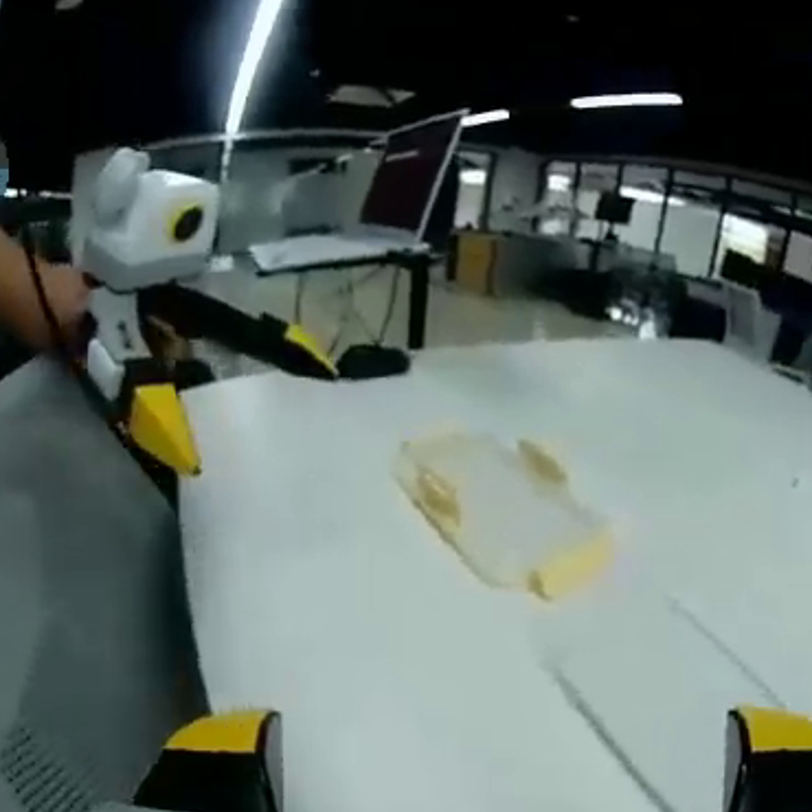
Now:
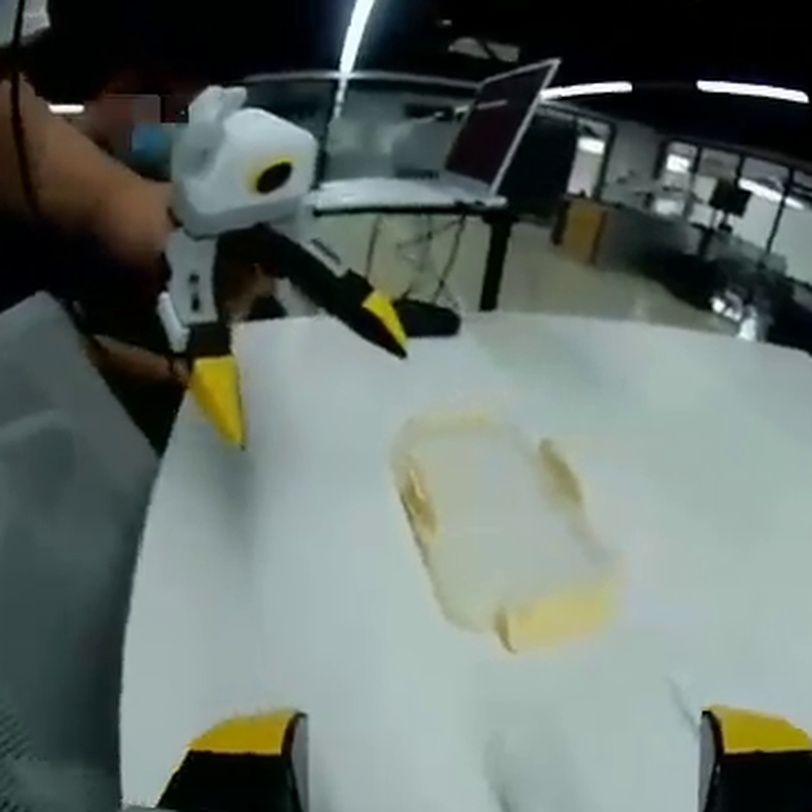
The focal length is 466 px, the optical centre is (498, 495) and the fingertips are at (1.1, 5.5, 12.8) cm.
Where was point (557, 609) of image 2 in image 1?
[570, 564]
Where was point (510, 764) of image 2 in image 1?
[573, 680]
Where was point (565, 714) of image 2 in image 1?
[602, 636]
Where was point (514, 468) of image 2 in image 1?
[502, 465]
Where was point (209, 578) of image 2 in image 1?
[260, 581]
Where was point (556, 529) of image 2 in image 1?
[551, 506]
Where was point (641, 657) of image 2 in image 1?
[647, 588]
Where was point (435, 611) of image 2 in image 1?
[473, 579]
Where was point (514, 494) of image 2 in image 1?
[509, 485]
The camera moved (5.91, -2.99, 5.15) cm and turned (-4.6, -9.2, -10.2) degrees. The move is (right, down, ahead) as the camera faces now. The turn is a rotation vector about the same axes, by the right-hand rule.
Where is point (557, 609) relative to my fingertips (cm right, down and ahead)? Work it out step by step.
Match in image 1: (570, 564)
Lens distortion: small
With the camera's turn undone = (570, 564) rotated by (4.6, 9.2, 10.2) degrees = (637, 547)
Shift in x = 637 - 557 = 80 px
Pixels from centre = 637 - 498 = 139 px
Depth = (focal length * move right - pixels from centre * move ahead) / shift = (466 * 5.91 - 139 * 5.15) / 80 = (2754.06 - 715.85) / 80 = 2038.21 / 80 = 25.5 cm
Right of the camera ~ 3.3 cm
Down from the camera ~ 6.4 cm
Offset = (right, down, depth) - fingertips = (3.3, 6.4, 25.5) - (1.1, 5.5, 12.8) = (2.2, 0.9, 12.7) cm
Would the fingertips close on that exact spot? no
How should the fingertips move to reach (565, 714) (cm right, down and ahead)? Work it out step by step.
Match in image 1: (602, 636)
Lens distortion: large, but it mostly cancels out here
With the camera's turn undone = (602, 636) rotated by (4.6, 9.2, 10.2) degrees = (656, 625)
Shift in x = 656 - 565 = 91 px
Pixels from centre = 656 - 498 = 158 px
Depth = (focal length * move right - pixels from centre * move ahead) / shift = (466 * 5.91 - 158 * 5.15) / 91 = (2754.06 - 813.7) / 91 = 1940.36 / 91 = 21.3 cm
Right of the camera ~ 3.3 cm
Down from the camera ~ 11.0 cm
Offset = (right, down, depth) - fingertips = (3.3, 11.0, 21.3) - (1.1, 5.5, 12.8) = (2.2, 5.5, 8.5) cm
Would the fingertips close on that exact spot? no
